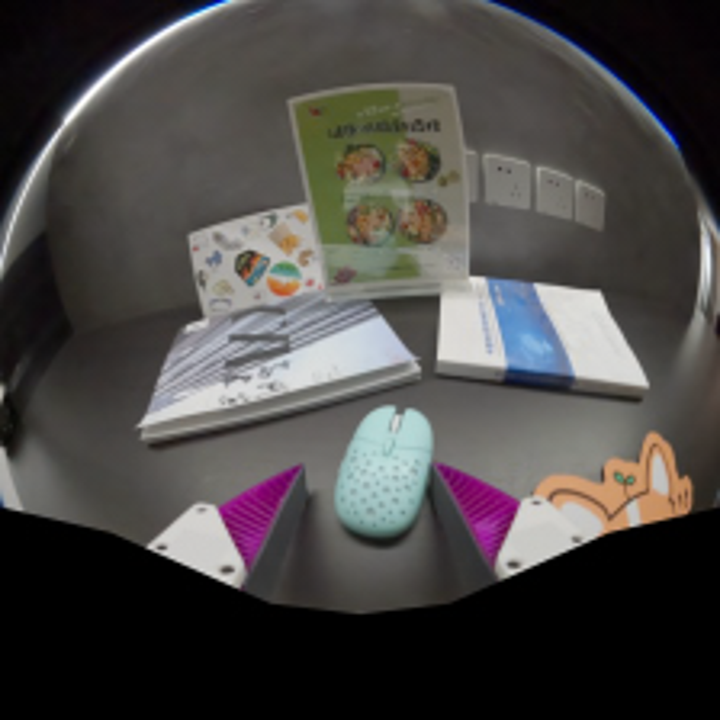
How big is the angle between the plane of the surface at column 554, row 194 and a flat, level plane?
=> 88°
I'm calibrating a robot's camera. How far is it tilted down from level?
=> 39°
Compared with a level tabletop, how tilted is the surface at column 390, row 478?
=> 22°
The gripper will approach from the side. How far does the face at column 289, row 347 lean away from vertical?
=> 90°
